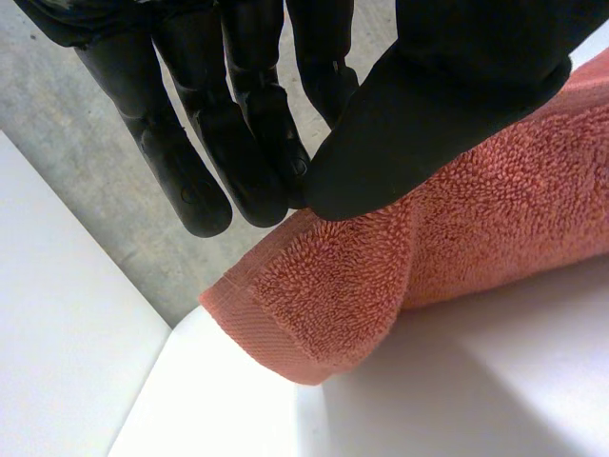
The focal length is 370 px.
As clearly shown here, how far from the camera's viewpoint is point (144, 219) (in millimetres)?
606

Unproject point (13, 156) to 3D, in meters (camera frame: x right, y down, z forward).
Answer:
(-0.420, -0.108, 0.533)

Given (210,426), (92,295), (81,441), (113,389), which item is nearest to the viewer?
(210,426)

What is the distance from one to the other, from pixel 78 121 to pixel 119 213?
0.15m

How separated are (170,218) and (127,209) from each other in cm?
7.0

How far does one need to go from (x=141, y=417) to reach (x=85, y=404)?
0.06m

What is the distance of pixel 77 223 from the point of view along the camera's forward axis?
0.57 metres

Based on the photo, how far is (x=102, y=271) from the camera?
553 millimetres

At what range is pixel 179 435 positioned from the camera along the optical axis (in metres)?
0.31

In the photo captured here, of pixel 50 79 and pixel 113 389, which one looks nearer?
pixel 113 389

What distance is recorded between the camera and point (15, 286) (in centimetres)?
39.2

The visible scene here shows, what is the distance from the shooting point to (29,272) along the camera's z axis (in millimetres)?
422

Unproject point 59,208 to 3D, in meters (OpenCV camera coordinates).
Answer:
(-0.367, -0.034, 0.553)

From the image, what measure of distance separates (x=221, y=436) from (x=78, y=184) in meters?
0.49

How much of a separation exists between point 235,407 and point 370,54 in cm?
54.4

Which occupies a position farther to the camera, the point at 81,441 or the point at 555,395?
the point at 81,441

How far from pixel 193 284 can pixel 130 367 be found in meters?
0.19

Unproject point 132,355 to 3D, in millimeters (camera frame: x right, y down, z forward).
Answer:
(-226, 162, 486)

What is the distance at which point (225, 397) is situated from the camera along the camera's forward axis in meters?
0.32

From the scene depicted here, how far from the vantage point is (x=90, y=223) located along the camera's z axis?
0.60m

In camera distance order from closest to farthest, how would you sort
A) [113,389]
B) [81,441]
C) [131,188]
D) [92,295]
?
1. [81,441]
2. [113,389]
3. [92,295]
4. [131,188]

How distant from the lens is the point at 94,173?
1.919 feet

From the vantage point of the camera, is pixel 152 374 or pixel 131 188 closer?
pixel 152 374
